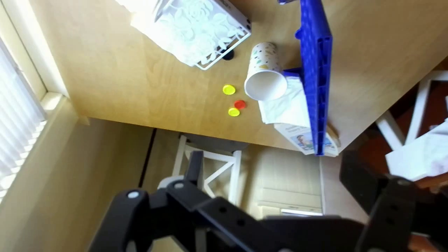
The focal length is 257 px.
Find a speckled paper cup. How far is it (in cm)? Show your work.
Position in the image: (264, 58)
Edges: (254, 46), (269, 100)
Span in pixels = √((269 - 254)² + (100 - 46)²) = 56 px
True span ≈ 12.6 cm
Distance from the camera = focal length · true span / span in pixels = 257 · 12.6 / 56 = 57.8 cm
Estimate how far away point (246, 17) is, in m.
0.53
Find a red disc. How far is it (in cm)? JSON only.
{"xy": [239, 104], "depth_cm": 74.4}
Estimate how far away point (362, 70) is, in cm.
61.4
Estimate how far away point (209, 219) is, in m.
0.09
